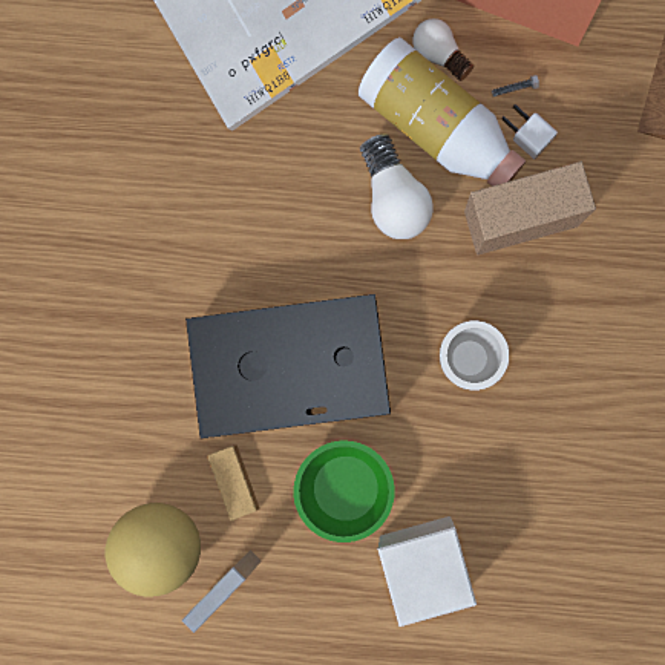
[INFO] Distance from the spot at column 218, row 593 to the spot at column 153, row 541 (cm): 6 cm
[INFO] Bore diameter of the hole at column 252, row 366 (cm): 2 cm
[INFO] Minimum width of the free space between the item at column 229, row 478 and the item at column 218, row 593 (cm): 3 cm
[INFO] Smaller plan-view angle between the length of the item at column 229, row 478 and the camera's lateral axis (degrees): 70 deg
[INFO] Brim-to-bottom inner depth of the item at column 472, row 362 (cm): 4 cm
